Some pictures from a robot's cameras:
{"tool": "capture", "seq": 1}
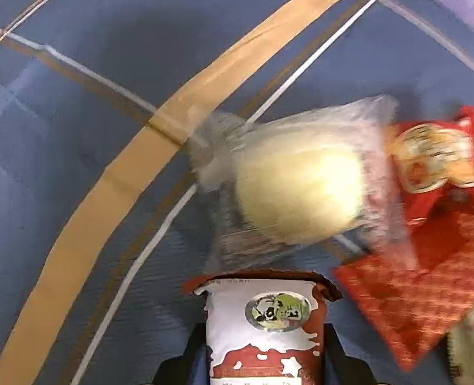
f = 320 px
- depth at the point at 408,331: 114 mm
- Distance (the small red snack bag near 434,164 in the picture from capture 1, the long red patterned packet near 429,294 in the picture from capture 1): 60 mm
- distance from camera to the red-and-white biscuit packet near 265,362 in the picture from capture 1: 90 mm
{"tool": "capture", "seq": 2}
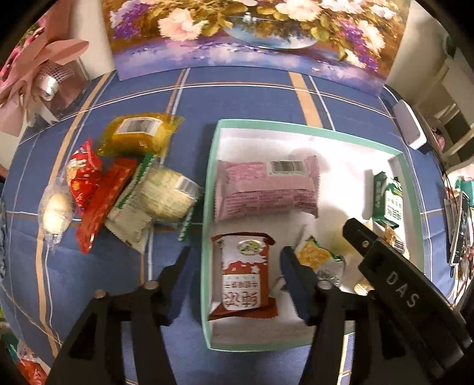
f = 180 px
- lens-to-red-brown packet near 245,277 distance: 142 mm
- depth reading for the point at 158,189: 158 mm
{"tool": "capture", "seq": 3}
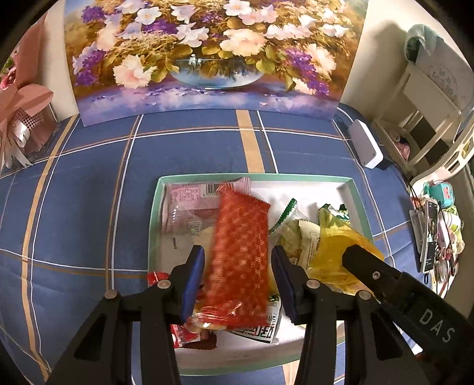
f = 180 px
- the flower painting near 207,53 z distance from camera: 233 mm
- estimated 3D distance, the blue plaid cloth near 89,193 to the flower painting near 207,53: 304 mm
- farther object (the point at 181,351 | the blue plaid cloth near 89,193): the blue plaid cloth near 89,193
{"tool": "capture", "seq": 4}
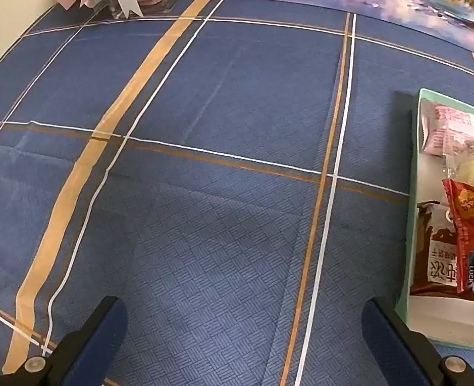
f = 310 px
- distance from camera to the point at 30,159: 303 mm
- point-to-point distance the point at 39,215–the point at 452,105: 432 mm
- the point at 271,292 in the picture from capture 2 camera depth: 150 mm
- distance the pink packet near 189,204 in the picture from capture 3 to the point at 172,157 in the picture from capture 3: 111 mm
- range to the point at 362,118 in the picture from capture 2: 247 mm
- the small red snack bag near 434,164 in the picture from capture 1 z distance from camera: 124 mm
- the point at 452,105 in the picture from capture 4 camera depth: 253 mm
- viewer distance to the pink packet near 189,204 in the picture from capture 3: 194 mm
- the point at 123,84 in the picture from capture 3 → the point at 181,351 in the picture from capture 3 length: 431 mm
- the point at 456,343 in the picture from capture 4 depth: 170 mm
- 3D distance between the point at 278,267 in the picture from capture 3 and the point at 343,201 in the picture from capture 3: 230 mm
